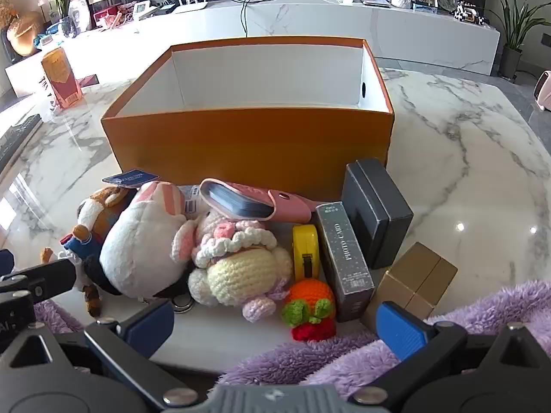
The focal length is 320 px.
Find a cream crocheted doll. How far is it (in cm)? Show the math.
Location: (238, 267)
Edge pixels: (217, 304), (246, 220)
Size in pixels = sqrt((246 - 217)^2 + (304 - 220)^2) = 89 px
Physical size: about 6.8 cm
Distance = focal length * physical size / size in pixels = 320 * 6.8 / 89 = 24.4 cm
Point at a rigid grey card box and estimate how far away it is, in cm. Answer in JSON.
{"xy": [345, 259], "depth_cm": 24.0}
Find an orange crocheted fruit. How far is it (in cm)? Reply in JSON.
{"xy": [311, 295], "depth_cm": 23.9}
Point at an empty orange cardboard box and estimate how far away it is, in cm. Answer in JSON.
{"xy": [248, 138], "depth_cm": 29.6}
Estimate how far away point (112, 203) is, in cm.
28.5
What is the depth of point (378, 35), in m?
1.474
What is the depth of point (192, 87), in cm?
47.8
